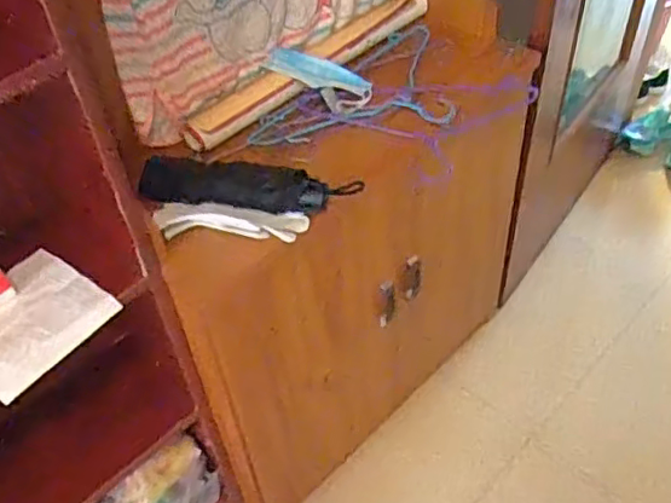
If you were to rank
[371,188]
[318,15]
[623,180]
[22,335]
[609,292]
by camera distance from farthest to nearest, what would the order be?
[623,180], [609,292], [318,15], [371,188], [22,335]

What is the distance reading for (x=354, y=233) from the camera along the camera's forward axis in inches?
42.90

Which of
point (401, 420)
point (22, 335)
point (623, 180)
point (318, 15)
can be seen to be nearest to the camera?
point (22, 335)

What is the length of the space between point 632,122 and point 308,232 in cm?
176.1

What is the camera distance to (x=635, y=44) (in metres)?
2.006

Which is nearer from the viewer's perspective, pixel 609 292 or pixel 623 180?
pixel 609 292

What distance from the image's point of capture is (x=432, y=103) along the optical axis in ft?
3.707

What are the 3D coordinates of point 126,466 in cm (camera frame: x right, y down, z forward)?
(-35.6, 36.6, 119.7)

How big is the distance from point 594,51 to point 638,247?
2.334 feet

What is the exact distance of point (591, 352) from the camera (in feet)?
6.025

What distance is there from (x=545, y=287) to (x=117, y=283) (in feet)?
4.974

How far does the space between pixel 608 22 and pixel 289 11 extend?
90.5 cm

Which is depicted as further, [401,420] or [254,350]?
[401,420]

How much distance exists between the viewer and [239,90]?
1.140 meters

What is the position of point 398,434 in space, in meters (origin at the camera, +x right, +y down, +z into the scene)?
(0.147, 0.429, 1.649)

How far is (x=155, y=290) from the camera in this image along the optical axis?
966mm

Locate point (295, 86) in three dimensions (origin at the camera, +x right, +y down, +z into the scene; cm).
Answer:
(-6.6, -27.1, 115.4)

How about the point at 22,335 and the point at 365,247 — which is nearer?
the point at 22,335

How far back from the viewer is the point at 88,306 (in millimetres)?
919

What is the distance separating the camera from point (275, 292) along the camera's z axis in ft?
3.418

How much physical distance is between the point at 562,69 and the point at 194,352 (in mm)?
937

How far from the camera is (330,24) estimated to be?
126.2 cm

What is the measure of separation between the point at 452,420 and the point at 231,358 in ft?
2.617
